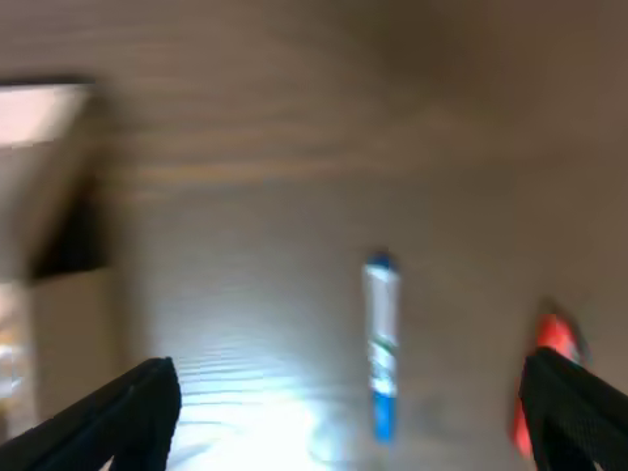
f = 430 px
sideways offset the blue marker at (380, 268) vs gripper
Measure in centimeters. Right by 2.7 cm
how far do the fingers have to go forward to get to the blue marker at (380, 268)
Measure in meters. ~0.213 m
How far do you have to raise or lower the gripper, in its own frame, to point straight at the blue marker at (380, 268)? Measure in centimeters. Down by 8.8 cm
